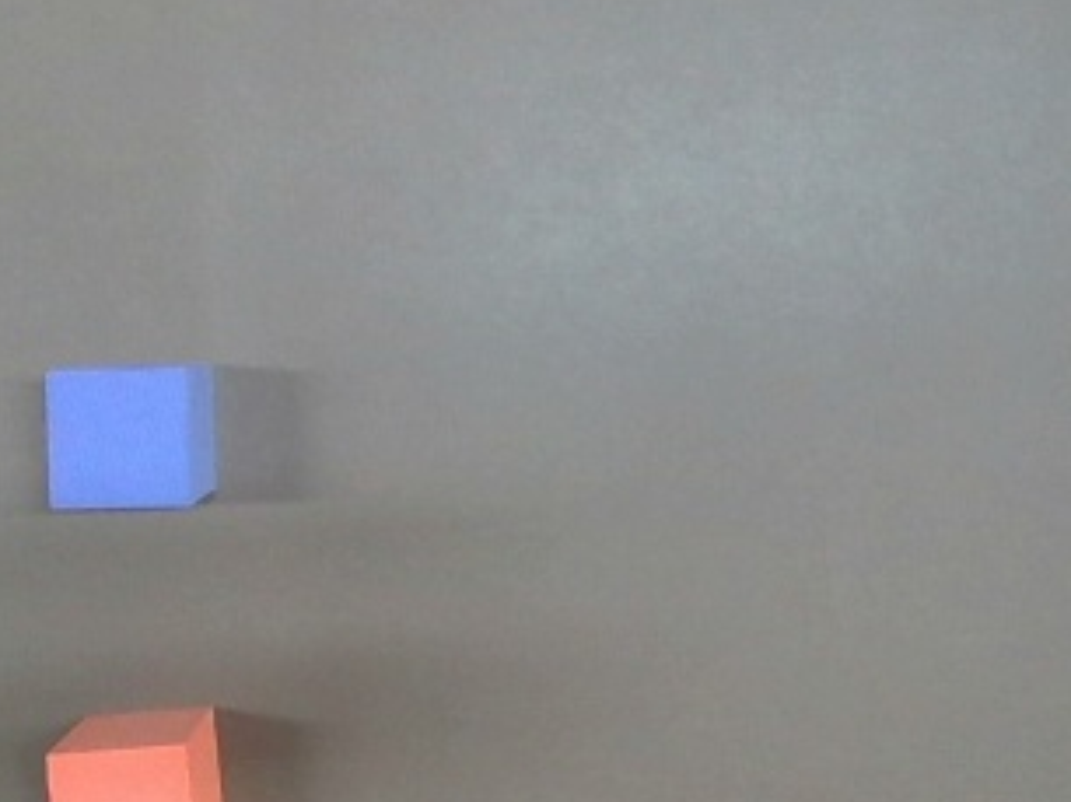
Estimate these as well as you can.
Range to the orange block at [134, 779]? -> The camera is 0.590 meters from the orange block at [134, 779].
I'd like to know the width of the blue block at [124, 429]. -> I'd put it at 0.071 meters.
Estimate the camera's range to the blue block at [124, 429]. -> Roughly 0.578 meters from the viewpoint.
